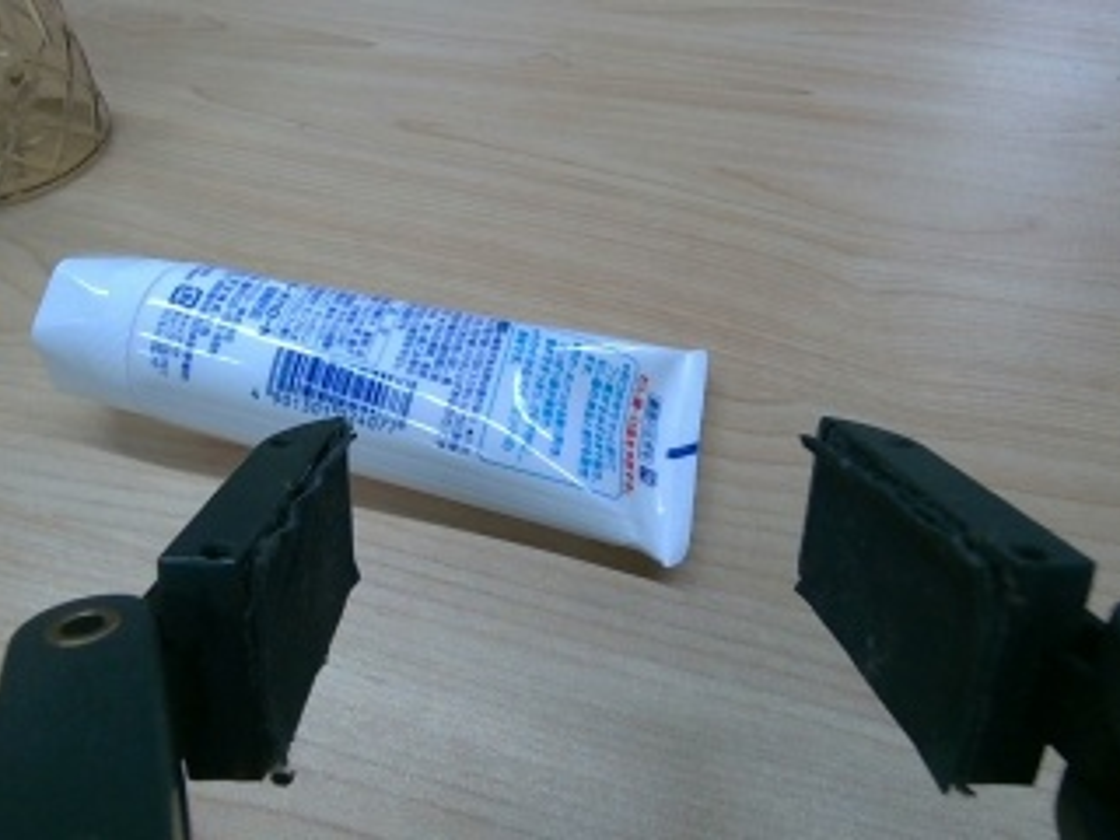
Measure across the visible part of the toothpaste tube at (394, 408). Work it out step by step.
Physical span ≈ 15.4 cm
Opposite edges: (35, 346), (697, 461)
Span in the image = sqrt((697 - 35)^2 + (461 - 346)^2) = 672 px
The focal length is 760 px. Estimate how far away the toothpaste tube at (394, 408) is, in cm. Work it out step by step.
Depth = focal length * physical span / span in the image = 760 * 15.4 / 672 = 17.4 cm
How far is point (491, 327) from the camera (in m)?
0.180
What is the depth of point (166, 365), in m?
0.168
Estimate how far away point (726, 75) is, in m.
0.292
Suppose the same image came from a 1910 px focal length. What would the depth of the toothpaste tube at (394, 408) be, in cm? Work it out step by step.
Depth = focal length * physical span / span in the image = 1910 * 15.4 / 672 = 43.8 cm
